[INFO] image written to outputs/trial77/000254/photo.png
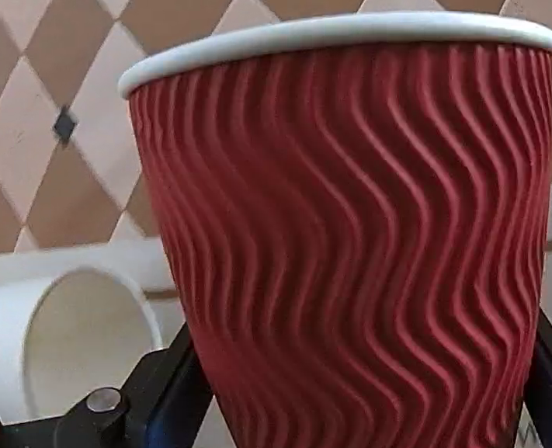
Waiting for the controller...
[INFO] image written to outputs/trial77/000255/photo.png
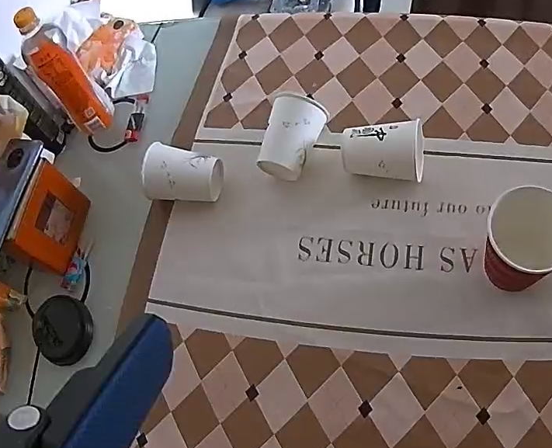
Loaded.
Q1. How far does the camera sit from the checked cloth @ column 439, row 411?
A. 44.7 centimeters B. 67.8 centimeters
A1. A.

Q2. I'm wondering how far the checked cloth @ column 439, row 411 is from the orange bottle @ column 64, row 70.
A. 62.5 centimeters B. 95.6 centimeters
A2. A.

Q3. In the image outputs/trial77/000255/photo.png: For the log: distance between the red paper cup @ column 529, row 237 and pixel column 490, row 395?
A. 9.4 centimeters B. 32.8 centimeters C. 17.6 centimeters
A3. C.

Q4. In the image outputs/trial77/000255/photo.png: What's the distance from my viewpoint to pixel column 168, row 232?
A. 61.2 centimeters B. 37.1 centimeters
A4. A.

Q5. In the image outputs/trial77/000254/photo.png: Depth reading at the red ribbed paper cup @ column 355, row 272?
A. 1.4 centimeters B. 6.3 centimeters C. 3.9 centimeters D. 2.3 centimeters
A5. B.

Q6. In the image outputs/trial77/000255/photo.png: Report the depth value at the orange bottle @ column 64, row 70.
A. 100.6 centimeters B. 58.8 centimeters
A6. B.

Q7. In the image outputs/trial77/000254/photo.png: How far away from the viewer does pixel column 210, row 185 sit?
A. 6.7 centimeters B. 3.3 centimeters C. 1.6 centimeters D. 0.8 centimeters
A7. A.

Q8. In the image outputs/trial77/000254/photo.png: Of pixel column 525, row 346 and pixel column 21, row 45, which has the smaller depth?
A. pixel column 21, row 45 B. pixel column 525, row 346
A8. B.

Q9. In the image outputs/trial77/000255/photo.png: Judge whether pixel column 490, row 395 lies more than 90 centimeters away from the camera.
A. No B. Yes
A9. A.

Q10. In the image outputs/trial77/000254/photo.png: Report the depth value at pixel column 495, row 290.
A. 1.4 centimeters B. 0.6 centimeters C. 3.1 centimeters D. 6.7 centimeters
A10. D.

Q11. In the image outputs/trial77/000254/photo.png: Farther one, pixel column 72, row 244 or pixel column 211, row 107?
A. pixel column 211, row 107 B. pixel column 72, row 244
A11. B.

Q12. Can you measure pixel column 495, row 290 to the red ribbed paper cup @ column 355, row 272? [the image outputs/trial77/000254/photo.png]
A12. 2.3 centimeters

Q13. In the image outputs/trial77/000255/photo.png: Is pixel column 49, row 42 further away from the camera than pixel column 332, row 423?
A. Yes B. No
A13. A.

